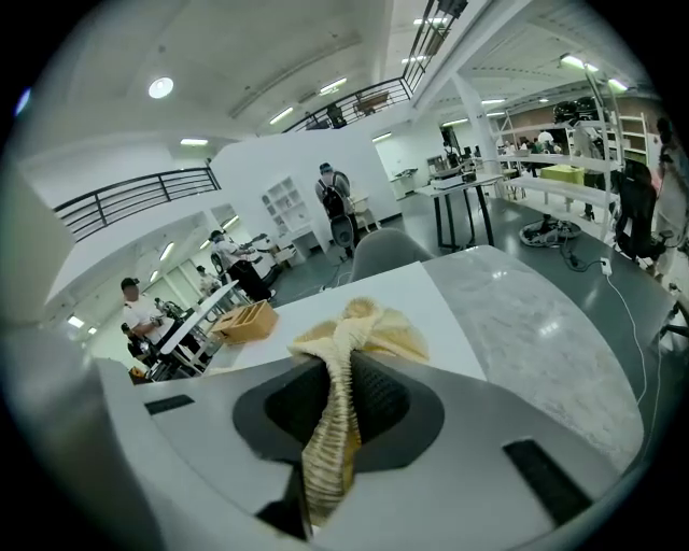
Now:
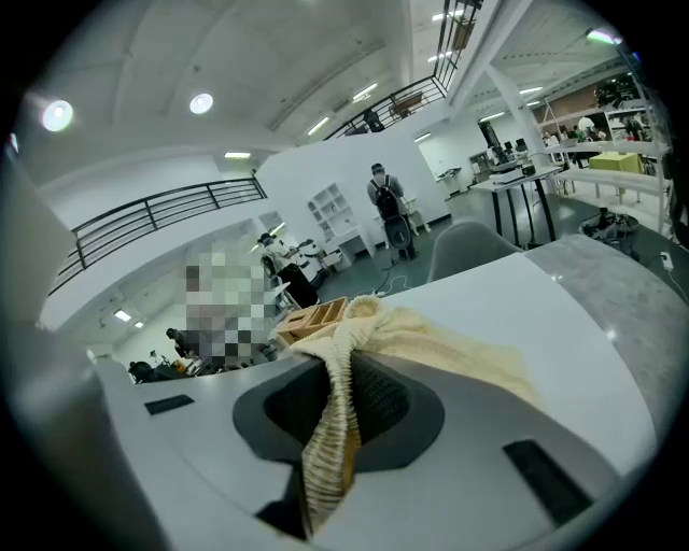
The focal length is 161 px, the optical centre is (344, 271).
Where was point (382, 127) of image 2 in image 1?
[345, 123]
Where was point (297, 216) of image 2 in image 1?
[251, 210]
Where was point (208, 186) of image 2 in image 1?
[160, 177]
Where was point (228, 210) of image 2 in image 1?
[180, 202]
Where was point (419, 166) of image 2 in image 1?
[374, 165]
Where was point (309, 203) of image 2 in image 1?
[263, 197]
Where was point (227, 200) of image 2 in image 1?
[179, 192]
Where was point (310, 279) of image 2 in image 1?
[262, 275]
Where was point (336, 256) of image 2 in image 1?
[289, 251]
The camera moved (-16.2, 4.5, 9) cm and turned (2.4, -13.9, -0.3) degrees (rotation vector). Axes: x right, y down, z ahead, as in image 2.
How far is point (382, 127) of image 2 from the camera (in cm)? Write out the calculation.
Match in image 1: (345, 123)
Lens distortion: too large to triangulate
Depth by eye ~ 404.5 cm
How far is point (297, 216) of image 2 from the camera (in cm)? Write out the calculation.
Match in image 1: (251, 210)
Lens distortion: too large to triangulate
Depth by eye ~ 414.0 cm
